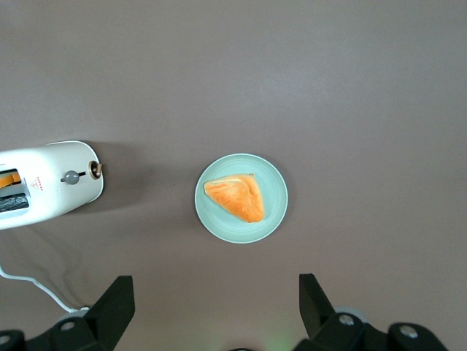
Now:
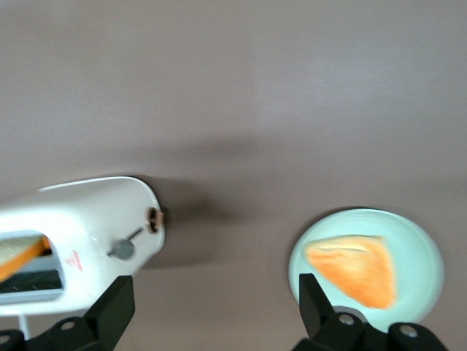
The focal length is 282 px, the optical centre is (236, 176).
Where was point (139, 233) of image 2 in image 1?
[84, 175]
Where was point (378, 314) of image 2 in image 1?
[256, 227]
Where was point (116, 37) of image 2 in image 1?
[62, 41]
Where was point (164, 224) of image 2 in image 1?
[103, 173]
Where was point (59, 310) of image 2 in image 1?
[27, 222]
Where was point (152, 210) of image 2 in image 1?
[94, 163]
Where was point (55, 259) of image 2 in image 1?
[23, 185]
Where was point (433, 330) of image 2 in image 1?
[293, 236]
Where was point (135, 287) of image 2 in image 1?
[84, 229]
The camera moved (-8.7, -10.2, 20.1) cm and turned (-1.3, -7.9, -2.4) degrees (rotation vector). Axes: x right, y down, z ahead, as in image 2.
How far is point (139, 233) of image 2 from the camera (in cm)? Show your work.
Same point in image 1: (84, 175)
Lens distortion: small
Without the rotation = (84, 175) rotated by (1.3, 7.9, 2.4) degrees = (131, 164)
Shift in y = 164 − 233 = -69 px
Pixels from centre = 164 − 176 = -12 px
Depth = (focal length × move down − pixels from centre × move ahead) ÷ shift = (282 × (-10.2) − (-12) × 20.1) ÷ (-69) = (-2876.4 − (-241.2)) ÷ (-69) = -2635.2 ÷ (-69) = 38.2 cm
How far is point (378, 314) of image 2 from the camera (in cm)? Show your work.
Same point in image 1: (256, 227)
Lens distortion: small
Without the rotation = (256, 227) rotated by (1.3, 7.9, 2.4) degrees = (293, 223)
Shift in y = 223 − 314 = -91 px
Pixels from centre = 223 − 176 = 47 px
Depth = (focal length × move down − pixels from centre × move ahead) ÷ shift = (282 × (-10.2) − 47 × 20.1) ÷ (-91) = (-2876.4 − 944.7) ÷ (-91) = -3821.1 ÷ (-91) = 42.0 cm
